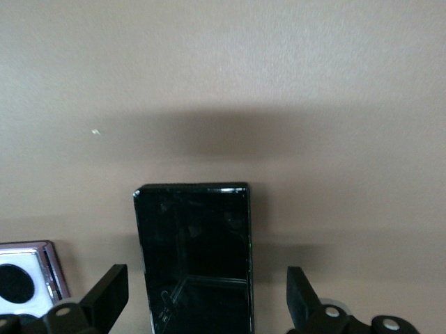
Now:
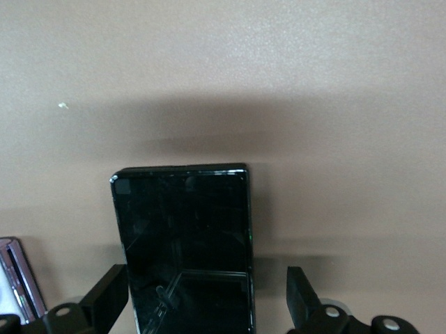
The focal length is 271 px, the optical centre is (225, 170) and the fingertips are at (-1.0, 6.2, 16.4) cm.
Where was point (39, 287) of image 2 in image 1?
[67, 283]
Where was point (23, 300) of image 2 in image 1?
[55, 295]
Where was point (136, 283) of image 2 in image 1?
[152, 282]
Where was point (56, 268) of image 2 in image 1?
[81, 267]
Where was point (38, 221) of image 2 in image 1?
[69, 226]
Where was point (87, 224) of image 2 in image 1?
[111, 227]
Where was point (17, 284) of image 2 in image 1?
[50, 281]
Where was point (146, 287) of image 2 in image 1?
[159, 287]
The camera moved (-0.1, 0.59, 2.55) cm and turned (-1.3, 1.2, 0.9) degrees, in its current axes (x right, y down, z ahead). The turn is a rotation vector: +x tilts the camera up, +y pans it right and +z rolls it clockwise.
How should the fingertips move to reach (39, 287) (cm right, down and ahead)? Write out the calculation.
Same point in image 1: (67, 283)
Lens distortion: small
Corrected for the turn = (67, 283) rotated by (1.3, -1.2, -0.9) degrees = (63, 280)
Disparity in x = 63 - 39 = 24 px
Pixels from centre = 63 - 225 = -162 px
Depth = (focal length * move right - pixels from centre * move ahead) / disparity = (271 * (-0.1) - (-162) * 2.55) / 24 = (-27.1 - (-413.1)) / 24 = 386 / 24 = 16.1 cm
Right of the camera ≈ -11.2 cm
Down from the camera ≈ 7.0 cm
Offset = (right, down, depth) - fingertips = (-11.2, 7.0, 16.1) - (-1.0, 6.2, 16.4) = (-10.2, 0.8, -0.3) cm
Between the fingers? no
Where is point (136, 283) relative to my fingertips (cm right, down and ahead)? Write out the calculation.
Same point in image 1: (152, 282)
Lens distortion: small
Corrected for the turn = (152, 282) rotated by (1.3, -1.2, -0.9) degrees = (148, 277)
Disparity in x = 148 - 136 = 12 px
Pixels from centre = 148 - 225 = -77 px
Depth = (focal length * move right - pixels from centre * move ahead) / disparity = (271 * (-0.1) - (-77) * 2.55) / 12 = (-27.1 - (-196.35)) / 12 = 169.25 / 12 = 14.1 cm
Right of the camera = (x - centre x) * depth / focal length = (136 - 225) * 14.1 / 271 = -4.6 cm
Down from the camera = (y - centre y) * depth / focal length = (283 - 170) * 14.1 / 271 = 5.9 cm
Offset = (right, down, depth) - fingertips = (-4.6, 5.9, 14.1) - (-1.0, 6.2, 16.4) = (-3.6, -0.3, -2.3) cm
Between the fingers? maybe
